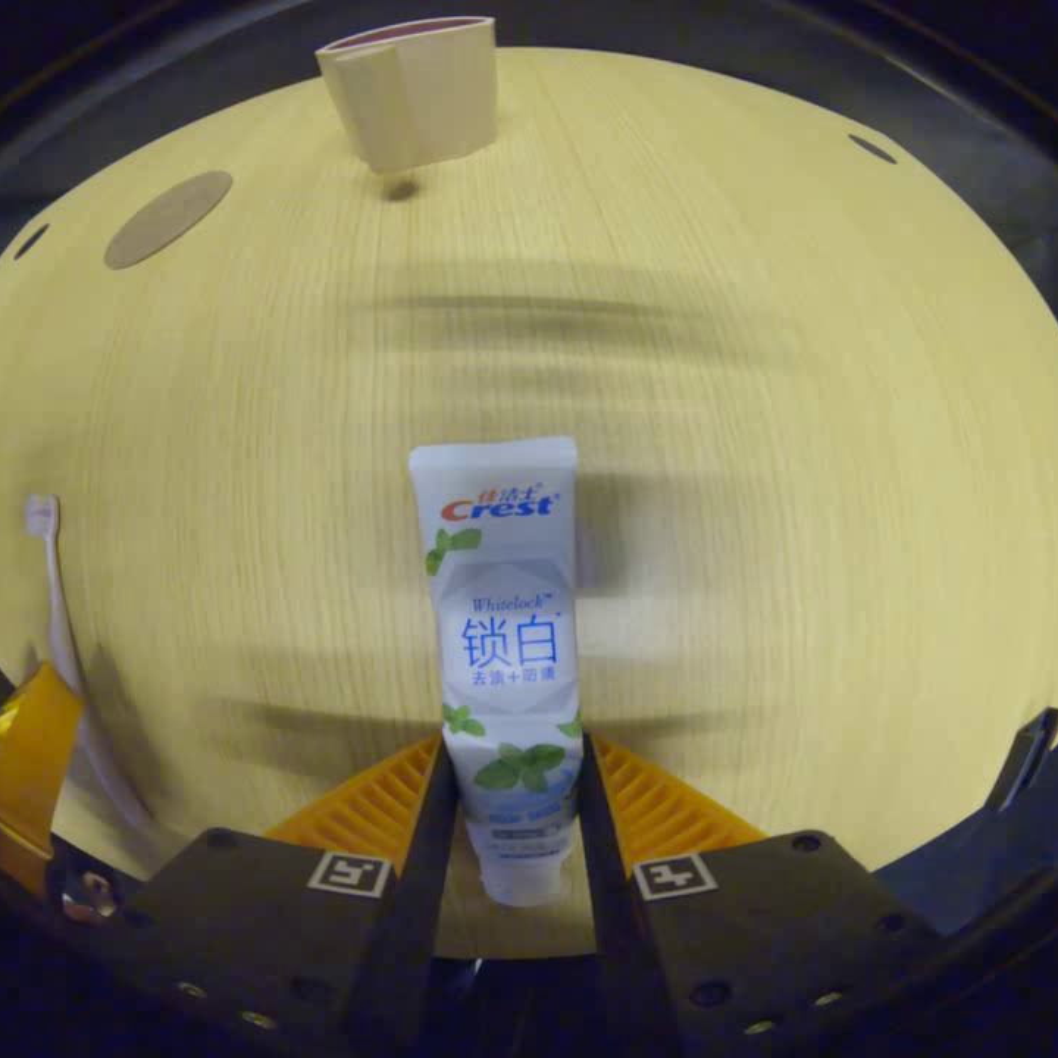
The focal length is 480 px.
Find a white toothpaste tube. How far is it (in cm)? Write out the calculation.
Location: (490, 487)
Endpoints: (441, 678), (576, 669)
Apparent size = sqrt((576 - 441)^2 + (678 - 669)^2) = 135 px
Real size: about 3.2 cm
Distance = focal length * real size / apparent size = 480 * 3.2 / 135 = 11.4 cm
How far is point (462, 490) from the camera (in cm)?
11.2
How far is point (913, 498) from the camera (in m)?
0.130
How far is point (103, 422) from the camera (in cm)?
13.2
